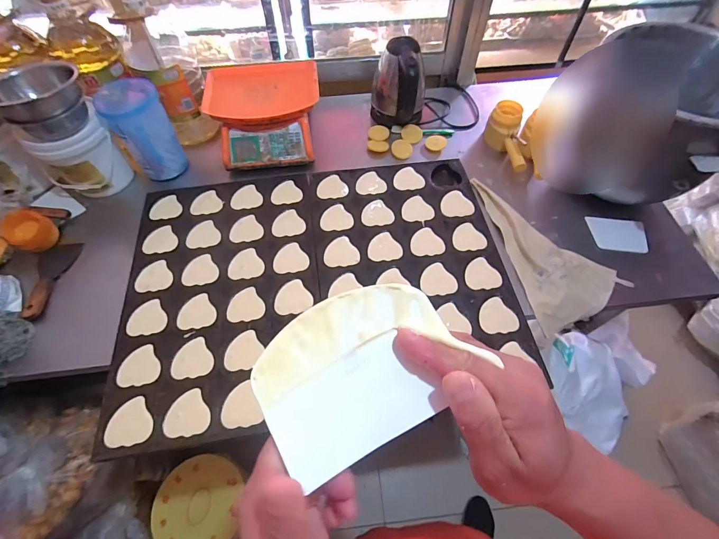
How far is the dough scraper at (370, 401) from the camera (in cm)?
23.3
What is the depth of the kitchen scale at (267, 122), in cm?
97.1
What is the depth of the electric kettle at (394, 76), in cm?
97.1
